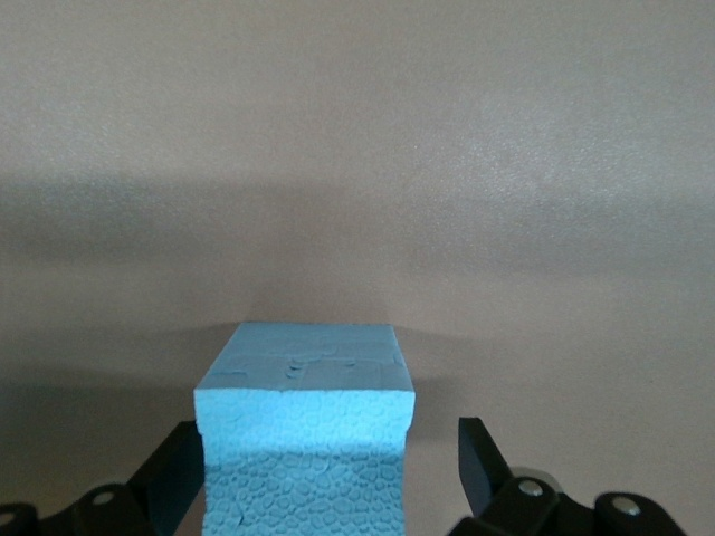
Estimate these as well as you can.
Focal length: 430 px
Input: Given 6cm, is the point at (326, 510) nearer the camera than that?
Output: No
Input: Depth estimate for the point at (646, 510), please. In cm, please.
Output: Approximately 9.3cm
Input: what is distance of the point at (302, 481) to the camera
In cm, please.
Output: Approximately 12.1cm
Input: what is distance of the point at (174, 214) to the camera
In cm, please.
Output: Approximately 16.2cm
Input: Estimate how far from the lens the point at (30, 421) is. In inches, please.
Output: Approximately 6.9in
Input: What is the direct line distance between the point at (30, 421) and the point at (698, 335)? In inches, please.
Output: Approximately 10.9in
